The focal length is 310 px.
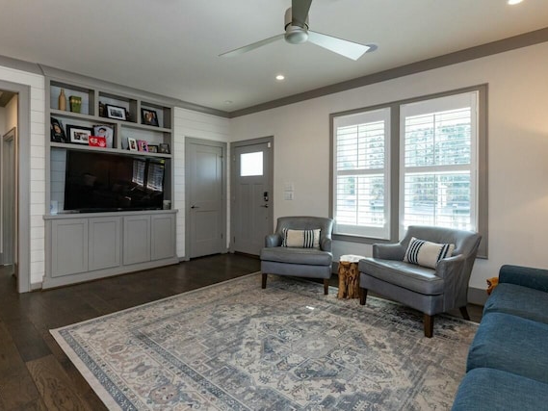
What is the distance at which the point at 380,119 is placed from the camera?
13.3 feet

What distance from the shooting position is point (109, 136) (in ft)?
14.9

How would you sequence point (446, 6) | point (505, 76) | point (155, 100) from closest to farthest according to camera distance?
point (446, 6), point (505, 76), point (155, 100)

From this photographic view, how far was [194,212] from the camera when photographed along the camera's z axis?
5.56 m

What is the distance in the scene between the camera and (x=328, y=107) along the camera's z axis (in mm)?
4588

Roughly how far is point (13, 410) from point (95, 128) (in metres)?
3.71

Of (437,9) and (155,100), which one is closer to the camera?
(437,9)

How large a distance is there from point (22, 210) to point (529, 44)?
19.1 feet

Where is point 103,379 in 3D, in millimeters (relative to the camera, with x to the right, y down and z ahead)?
(-1109, 1134, 2010)

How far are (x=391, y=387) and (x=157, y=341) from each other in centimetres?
178

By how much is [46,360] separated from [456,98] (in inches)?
178

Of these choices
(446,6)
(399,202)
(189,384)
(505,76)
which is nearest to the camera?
(189,384)

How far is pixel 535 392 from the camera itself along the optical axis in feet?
3.85

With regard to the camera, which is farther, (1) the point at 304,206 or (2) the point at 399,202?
(1) the point at 304,206

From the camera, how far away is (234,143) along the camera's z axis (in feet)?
19.8

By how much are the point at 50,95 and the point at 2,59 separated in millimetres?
587

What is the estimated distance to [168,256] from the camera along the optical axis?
513 centimetres

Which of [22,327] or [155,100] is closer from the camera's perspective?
[22,327]

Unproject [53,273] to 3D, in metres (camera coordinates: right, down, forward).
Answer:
(-2.79, 0.87, 3.91)

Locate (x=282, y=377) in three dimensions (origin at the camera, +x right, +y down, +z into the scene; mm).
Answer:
(57, 1134, 2035)

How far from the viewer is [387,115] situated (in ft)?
13.1

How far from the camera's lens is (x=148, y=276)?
4.44 metres

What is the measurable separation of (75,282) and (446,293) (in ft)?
14.3
